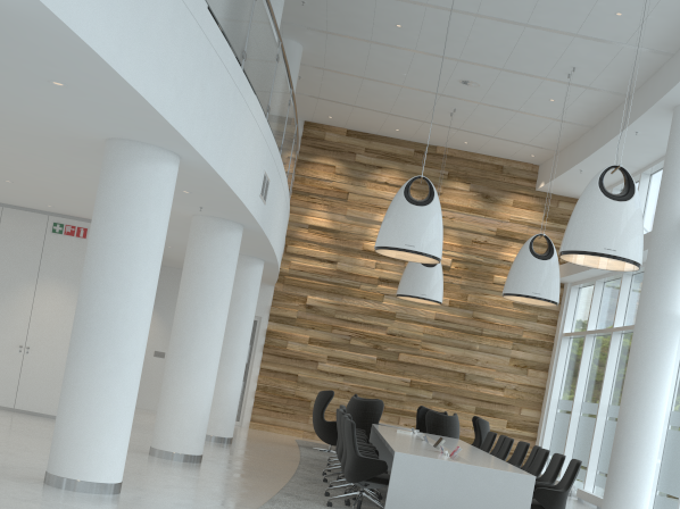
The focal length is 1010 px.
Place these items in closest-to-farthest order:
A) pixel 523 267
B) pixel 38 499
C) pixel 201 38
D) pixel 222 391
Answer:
pixel 38 499, pixel 201 38, pixel 523 267, pixel 222 391

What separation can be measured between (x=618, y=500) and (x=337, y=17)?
8.26 meters

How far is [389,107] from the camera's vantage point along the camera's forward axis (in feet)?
65.5

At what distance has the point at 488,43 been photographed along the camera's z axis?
15.5 metres

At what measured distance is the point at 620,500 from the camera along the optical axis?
45.4ft

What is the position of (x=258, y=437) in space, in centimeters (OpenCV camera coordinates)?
(-156, 349, 1909)

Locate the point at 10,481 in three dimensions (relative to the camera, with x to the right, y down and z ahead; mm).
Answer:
(-2844, 1959, 8724)

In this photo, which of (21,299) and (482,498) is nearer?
(482,498)

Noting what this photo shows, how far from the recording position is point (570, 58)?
15401 mm

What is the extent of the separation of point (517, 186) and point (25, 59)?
1597 cm

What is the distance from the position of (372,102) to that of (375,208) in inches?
113

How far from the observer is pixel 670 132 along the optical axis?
48.6 feet

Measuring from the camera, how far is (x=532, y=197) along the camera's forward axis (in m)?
21.9

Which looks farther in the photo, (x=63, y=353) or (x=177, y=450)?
(x=63, y=353)

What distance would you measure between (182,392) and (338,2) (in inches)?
244

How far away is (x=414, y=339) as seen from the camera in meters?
21.6

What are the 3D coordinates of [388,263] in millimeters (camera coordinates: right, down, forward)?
(1044, 190, 21865)

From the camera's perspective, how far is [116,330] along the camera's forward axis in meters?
8.94

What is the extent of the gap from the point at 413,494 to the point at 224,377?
6.84 m

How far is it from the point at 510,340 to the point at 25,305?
1031cm

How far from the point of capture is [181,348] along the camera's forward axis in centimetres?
1275

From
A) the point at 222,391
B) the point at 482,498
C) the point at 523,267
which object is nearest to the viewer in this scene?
the point at 482,498

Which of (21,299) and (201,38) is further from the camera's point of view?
(21,299)
